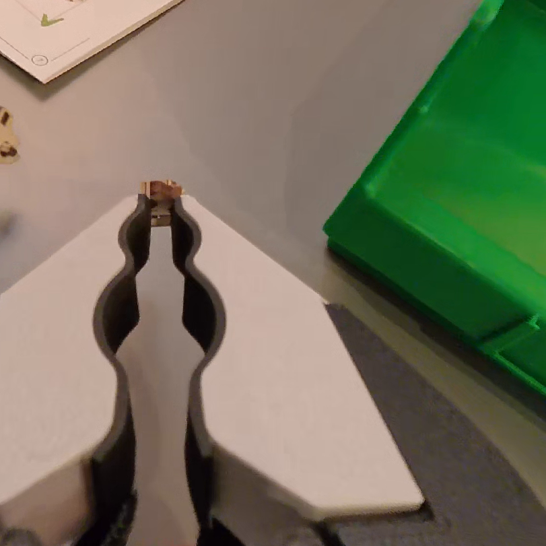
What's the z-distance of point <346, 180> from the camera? Approximately 9.6 inches
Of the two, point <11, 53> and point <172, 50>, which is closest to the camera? Point <11, 53>
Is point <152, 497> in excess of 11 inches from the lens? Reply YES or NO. NO
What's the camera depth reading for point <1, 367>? Approximately 3.0 inches
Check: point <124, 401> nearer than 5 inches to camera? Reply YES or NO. YES
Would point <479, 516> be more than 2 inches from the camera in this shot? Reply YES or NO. YES
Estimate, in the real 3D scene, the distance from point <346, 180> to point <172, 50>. Approximately 3.9 inches
